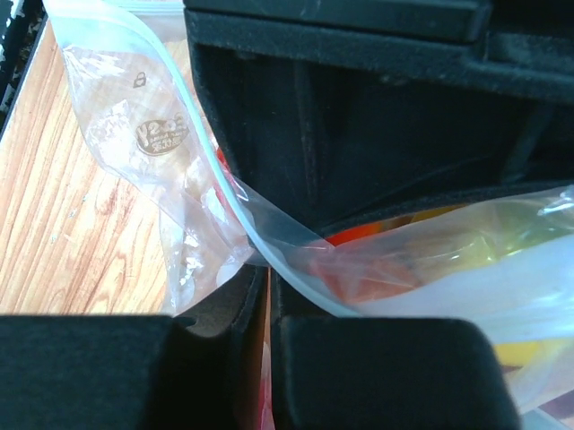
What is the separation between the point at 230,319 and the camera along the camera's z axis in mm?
77

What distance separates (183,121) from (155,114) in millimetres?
14

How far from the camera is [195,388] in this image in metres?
0.048

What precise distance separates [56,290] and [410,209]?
0.603ft

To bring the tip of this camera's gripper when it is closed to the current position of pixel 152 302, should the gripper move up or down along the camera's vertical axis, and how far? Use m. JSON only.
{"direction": "down", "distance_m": 0.028}

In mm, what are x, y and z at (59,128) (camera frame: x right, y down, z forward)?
(-110, -41, 169)

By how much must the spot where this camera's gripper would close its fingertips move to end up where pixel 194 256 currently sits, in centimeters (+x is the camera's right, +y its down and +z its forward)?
(-3.8, 0.2, 2.2)

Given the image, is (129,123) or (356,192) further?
(129,123)

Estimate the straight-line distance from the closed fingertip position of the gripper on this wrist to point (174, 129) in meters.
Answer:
0.076

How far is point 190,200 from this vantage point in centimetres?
16.5

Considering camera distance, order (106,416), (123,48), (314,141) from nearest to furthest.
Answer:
(106,416) → (314,141) → (123,48)

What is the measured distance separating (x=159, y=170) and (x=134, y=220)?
3.1cm

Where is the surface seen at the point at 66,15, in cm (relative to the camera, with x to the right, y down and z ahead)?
(-9.5, -8.6, 15.1)

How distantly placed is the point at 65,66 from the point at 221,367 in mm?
170

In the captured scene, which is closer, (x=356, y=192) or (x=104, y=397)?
(x=104, y=397)

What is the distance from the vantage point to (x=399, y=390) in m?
0.029

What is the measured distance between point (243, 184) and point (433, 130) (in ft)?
0.186

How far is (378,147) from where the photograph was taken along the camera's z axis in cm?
7.9

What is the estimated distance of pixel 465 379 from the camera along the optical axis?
3.0 centimetres

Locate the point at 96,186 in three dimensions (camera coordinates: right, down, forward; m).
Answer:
(-0.094, -0.013, 0.174)

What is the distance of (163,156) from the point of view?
16.6cm

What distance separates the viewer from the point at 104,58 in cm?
15.8

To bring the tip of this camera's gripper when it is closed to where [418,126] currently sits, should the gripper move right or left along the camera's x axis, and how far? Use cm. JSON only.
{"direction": "right", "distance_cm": 3.4}

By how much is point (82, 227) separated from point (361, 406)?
184mm

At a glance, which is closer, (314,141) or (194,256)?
(314,141)

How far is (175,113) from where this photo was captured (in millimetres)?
164

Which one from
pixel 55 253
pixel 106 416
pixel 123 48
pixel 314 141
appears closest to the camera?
pixel 106 416
